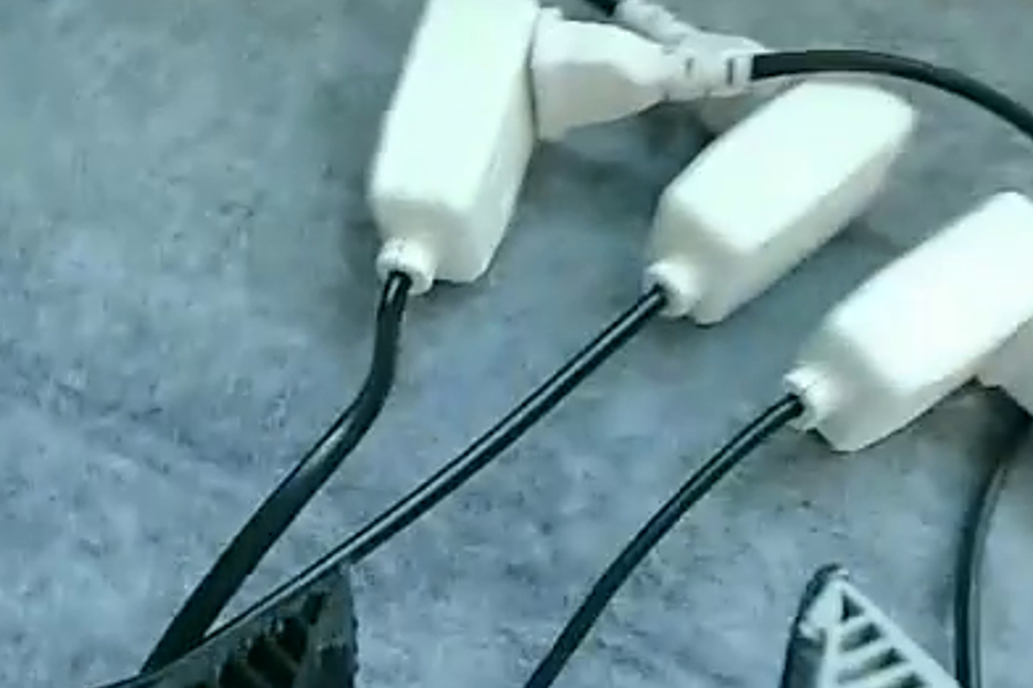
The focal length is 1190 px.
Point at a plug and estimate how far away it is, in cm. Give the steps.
Pixel: (805, 164)
Endpoints: (652, 284), (893, 96)
Span in the image = √((893 − 652)² + (284 − 96)²) = 306 px
Physical span ≈ 5.6 cm
Distance = focal length × physical span / span in the image = 1190 × 5.6 / 306 = 21.8 cm
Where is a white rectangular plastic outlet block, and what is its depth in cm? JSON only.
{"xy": [459, 138], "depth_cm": 20.7}
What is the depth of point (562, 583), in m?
0.206
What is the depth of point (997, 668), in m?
0.207
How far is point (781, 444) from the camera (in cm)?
22.0
